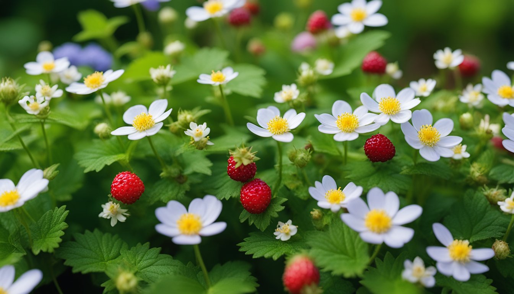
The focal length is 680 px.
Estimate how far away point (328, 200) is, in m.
0.251
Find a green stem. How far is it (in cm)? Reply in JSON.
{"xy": [20, 138], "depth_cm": 27.9}
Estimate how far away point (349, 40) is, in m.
0.368
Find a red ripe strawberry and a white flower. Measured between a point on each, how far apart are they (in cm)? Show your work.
Red ripe strawberry: at (242, 164), depth ≈ 25.9 cm
White flower: at (382, 219), depth ≈ 23.5 cm
Offset across the image ≈ 5.2 cm
Depth offset = 25.9 − 23.5 = 2.4 cm
Total distance = √(offset across the image² + depth offset²) = √(5.2² + 2.4²) = 5.7 cm
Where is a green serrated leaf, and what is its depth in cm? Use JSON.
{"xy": [91, 251], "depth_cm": 26.4}
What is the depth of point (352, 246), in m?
0.244
